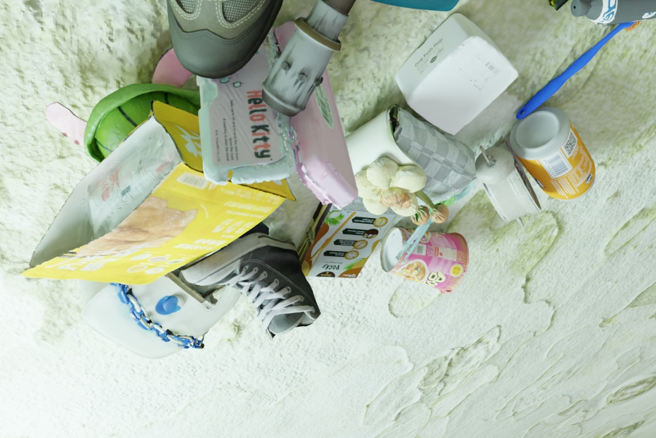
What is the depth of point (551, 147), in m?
0.742
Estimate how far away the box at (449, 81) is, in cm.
65.5
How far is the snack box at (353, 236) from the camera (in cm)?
81.9
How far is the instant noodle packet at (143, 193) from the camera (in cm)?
56.7
